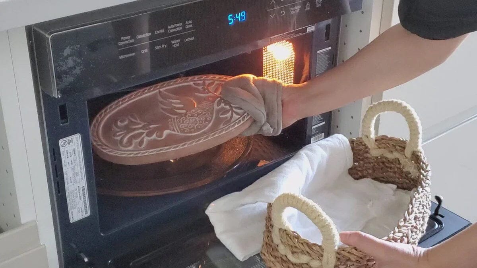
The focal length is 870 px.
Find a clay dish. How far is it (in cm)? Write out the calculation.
Position in the image: (167, 122)
Endpoints: (92, 139), (239, 108)
Span in the image = √((239 - 92)² + (139 - 108)²) = 150 px
Actual span ≈ 24.3 cm
Depth = focal length × actual span / span in the image = 870 × 24.3 / 150 = 140.9 cm
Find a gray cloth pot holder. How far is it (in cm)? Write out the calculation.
Position in the image: (257, 102)
Endpoints: (236, 76), (281, 132)
Span in the image = √((281 - 236)² + (132 - 76)²) = 72 px
Actual span ≈ 11.5 cm
Depth = focal length × actual span / span in the image = 870 × 11.5 / 72 = 139.0 cm
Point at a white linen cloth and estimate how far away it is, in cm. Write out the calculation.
Position in the image: (315, 186)
Endpoints: (208, 216), (408, 192)
Span in the image = √((408 - 208)² + (216 - 192)²) = 201 px
Actual span ≈ 33.0 cm
Depth = focal length × actual span / span in the image = 870 × 33.0 / 201 = 142.8 cm
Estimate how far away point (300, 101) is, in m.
1.416
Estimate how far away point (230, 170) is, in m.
1.476
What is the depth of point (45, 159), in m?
1.225
